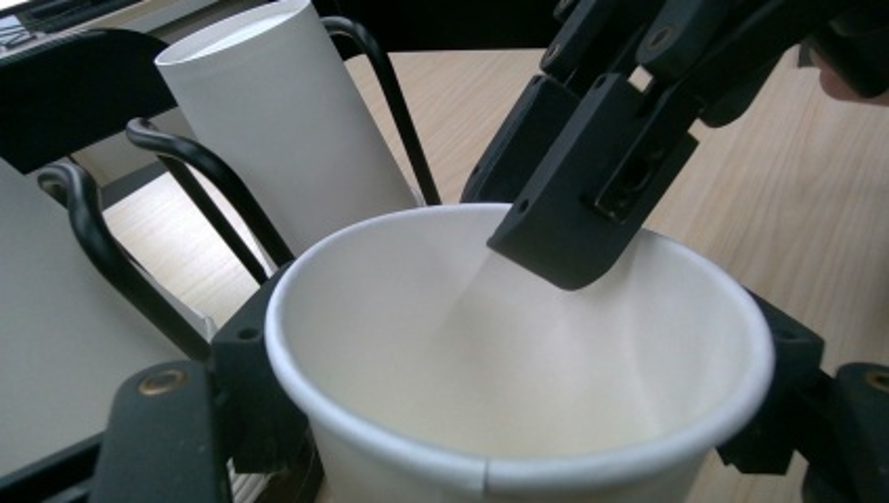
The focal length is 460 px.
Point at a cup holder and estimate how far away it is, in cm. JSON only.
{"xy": [114, 265], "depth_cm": 11.1}
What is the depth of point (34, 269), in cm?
11.1
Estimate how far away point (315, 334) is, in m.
0.078
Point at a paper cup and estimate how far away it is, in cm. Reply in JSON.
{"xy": [525, 378], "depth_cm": 10.1}
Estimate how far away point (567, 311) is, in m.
0.095
